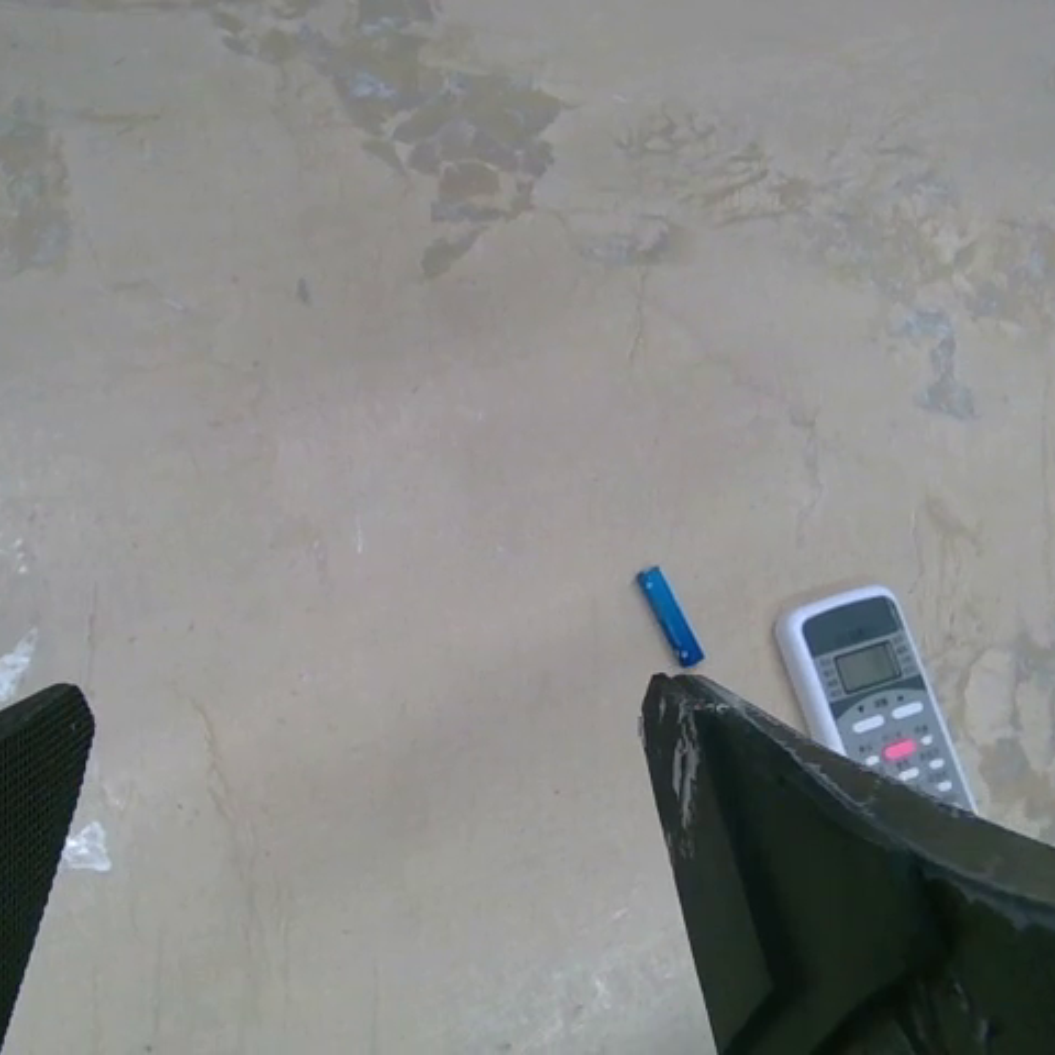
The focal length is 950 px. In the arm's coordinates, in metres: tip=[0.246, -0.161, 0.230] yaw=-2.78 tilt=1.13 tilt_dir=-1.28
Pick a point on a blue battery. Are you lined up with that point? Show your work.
Blue battery: at (669, 618)
Going straight down, the gripper lands at: (319, 762)
Gap right in the image ~ 0.140 m
Gap up in the image ~ 0.058 m
Image right, in the arm's axes = (cos(yaw), sin(yaw)) = (cos(-2.78), sin(-2.78)) = (-0.935, -0.354)
Image up, in the arm's axes = (-sin(yaw), cos(yaw)) = (0.354, -0.935)
Move = gap right * image right + gap up * image up = 0.140 * (-0.935, -0.354) + 0.058 * (0.354, -0.935) = (-0.110, -0.104) m
Goal = tip + move = (0.246, -0.161) + (-0.110, -0.104) = (0.136, -0.265) m
Distance to move = sqrt((-0.110)**2 + (-0.104)**2) = 0.151 m
Lined up (within 0.02 m)? 0.151 >= 0.02, so no
